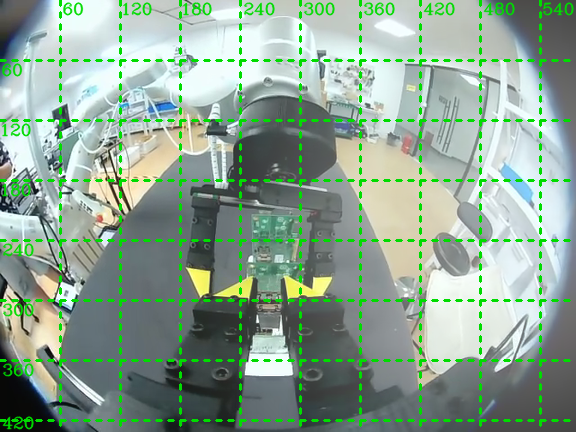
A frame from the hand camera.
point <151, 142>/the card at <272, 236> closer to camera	the card at <272, 236>
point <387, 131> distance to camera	3.8 metres
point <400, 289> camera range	1.1 metres
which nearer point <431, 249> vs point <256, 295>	point <256, 295>
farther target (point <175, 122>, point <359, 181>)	point <175, 122>
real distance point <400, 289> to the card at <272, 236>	1.3 metres
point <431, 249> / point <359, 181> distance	1.2 metres
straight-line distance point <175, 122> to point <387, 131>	4.9 metres
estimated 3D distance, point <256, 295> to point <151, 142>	3.7 metres
